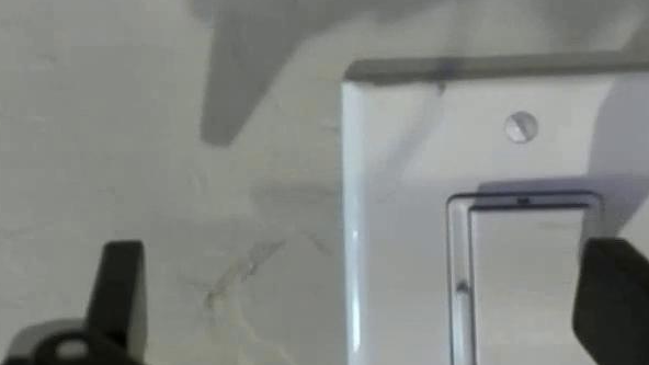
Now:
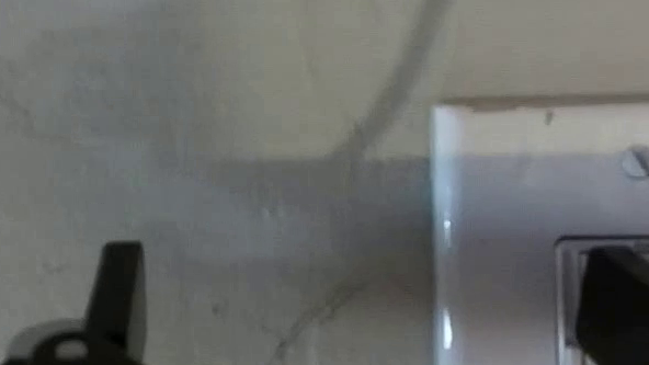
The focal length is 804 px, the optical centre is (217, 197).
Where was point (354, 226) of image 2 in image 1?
[274, 190]
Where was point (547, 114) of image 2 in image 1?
[439, 87]
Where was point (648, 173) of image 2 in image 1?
[528, 138]
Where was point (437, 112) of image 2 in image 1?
[345, 88]
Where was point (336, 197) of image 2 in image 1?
[257, 165]
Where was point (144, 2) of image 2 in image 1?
out of view
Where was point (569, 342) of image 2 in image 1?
[459, 288]
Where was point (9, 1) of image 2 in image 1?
out of view
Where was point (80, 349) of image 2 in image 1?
on the gripper
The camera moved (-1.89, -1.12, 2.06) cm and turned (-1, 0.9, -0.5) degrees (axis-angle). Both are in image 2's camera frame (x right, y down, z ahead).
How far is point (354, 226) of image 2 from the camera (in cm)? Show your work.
Match in image 1: (274, 190)
Lens distortion: small
Without the rotation = (274, 190) rotated by (1, -0.9, 0.5) degrees = (261, 176)
Parallax in x = 261 - 354 = -93 px
Pixels from centre = 261 - 217 = 44 px
Depth = (focal length * move right - pixels from centre * move ahead) / parallax = (804 * (-1.89) - 44 * 2.06) / (-93) = (-1519.56 - 90.64) / (-93) = -1610.2 / (-93) = 17.3 cm
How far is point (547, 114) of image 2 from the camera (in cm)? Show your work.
Match in image 1: (439, 87)
Lens distortion: small
Without the rotation = (439, 87) rotated by (1, -0.9, 0.5) degrees = (427, 75)
Parallax in x = 427 - 547 = -120 px
Pixels from centre = 427 - 217 = 210 px
Depth = (focal length * move right - pixels from centre * move ahead) / parallax = (804 * (-1.89) - 210 * 2.06) / (-120) = (-1519.56 - 432.6) / (-120) = -1952.16 / (-120) = 16.3 cm
